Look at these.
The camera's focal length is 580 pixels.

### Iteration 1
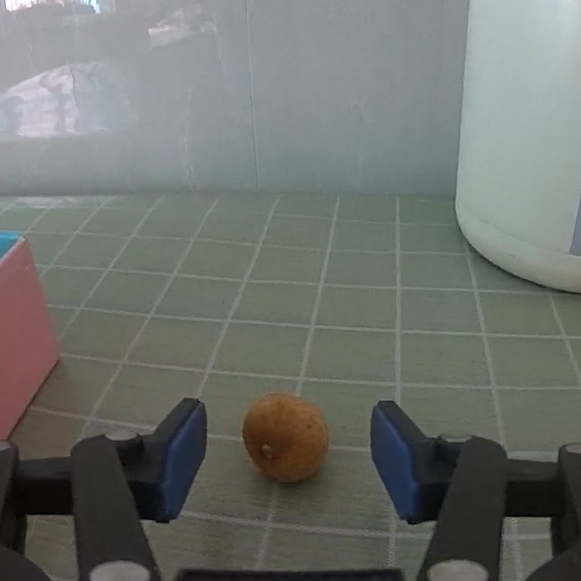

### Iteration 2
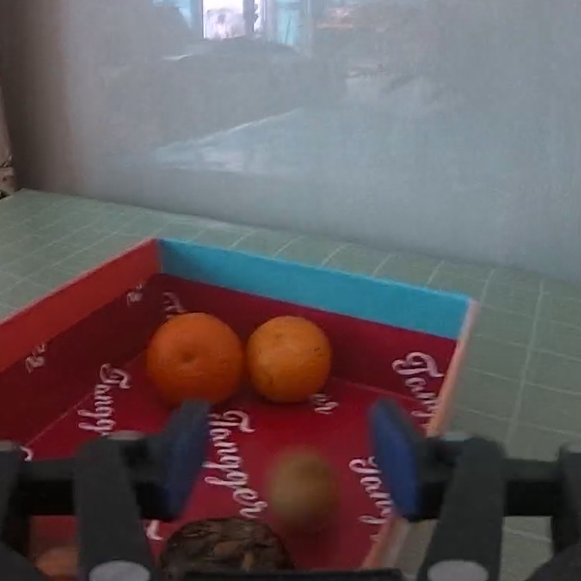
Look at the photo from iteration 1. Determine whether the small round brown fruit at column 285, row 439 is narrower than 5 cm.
yes
